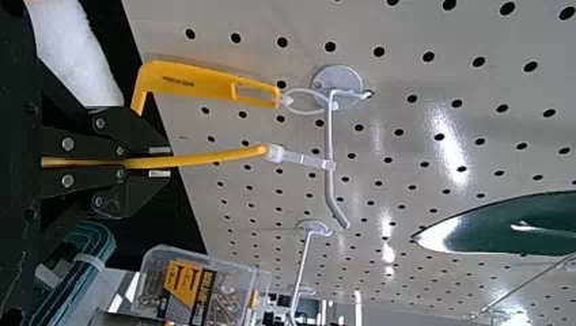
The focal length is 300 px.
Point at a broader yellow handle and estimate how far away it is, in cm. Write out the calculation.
Pixel: (165, 78)
Opposite edges: (135, 88), (259, 82)
Size in pixels = √((259 - 135)² + (88 - 82)²) = 124 px
True size ≈ 8.1 cm
Distance from the camera = focal length × true size / size in pixels = 300 × 8.1 / 124 = 19.6 cm
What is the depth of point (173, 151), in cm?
26.5
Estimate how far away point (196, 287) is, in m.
0.271
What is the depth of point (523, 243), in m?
0.149
